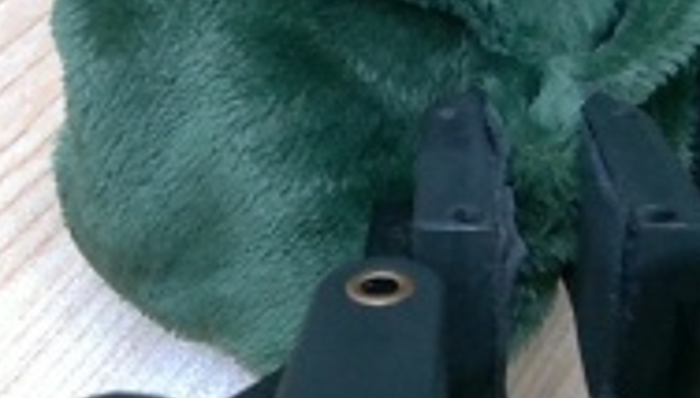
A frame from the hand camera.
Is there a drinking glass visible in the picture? No, there is not.
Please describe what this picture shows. The picture shows the black fingers of a gripper positioned over a soft, green, plush item that rests on a light wood-grained surface.
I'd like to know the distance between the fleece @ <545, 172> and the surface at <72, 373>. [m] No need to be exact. Around 0.09m.
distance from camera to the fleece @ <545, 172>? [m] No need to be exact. Estimated at 0.09m.
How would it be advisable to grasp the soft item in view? Pinch a fold of it gently.
